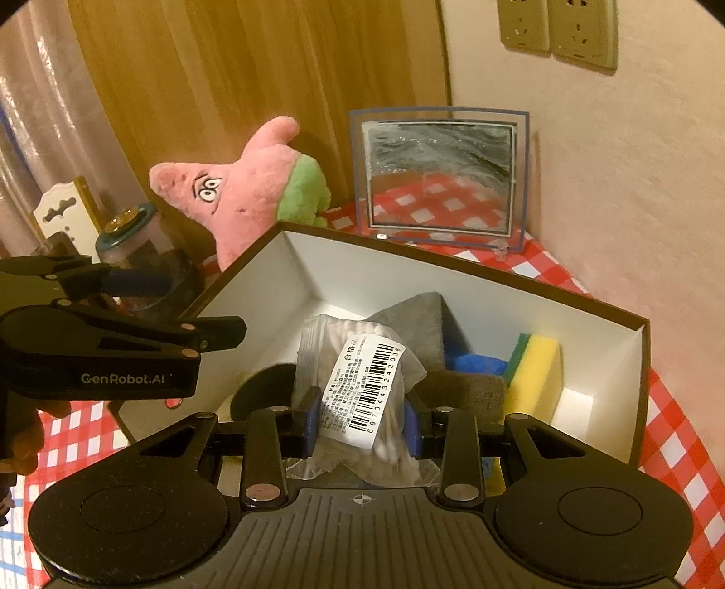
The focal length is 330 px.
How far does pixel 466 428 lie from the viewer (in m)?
0.08

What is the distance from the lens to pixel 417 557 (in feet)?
0.14

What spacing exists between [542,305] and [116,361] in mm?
248

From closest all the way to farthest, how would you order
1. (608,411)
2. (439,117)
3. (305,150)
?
(608,411), (439,117), (305,150)

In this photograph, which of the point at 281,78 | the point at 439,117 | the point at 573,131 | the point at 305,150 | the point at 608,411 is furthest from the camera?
the point at 305,150

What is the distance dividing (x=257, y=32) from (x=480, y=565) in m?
0.51

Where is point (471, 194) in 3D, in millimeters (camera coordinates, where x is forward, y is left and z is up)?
(371, -130, 141)

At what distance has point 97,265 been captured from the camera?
0.537 ft

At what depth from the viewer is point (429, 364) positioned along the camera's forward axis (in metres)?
0.25

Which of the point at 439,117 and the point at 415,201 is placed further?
the point at 415,201

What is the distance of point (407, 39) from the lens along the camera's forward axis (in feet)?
1.21

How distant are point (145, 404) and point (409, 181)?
372 millimetres

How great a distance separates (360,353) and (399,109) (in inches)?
13.30

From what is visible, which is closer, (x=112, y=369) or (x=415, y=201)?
(x=112, y=369)

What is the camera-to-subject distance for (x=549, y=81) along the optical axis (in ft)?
0.85

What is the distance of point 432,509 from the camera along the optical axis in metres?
0.05

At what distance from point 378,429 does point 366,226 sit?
1.204 ft

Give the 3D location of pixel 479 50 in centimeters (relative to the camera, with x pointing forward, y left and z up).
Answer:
(33.3, -15.7, 35.2)

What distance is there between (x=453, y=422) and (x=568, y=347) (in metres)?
0.20

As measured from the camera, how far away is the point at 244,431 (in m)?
0.08

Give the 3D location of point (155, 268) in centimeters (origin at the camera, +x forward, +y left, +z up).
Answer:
(37.3, 26.3, 5.8)

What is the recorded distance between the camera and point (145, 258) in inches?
14.10
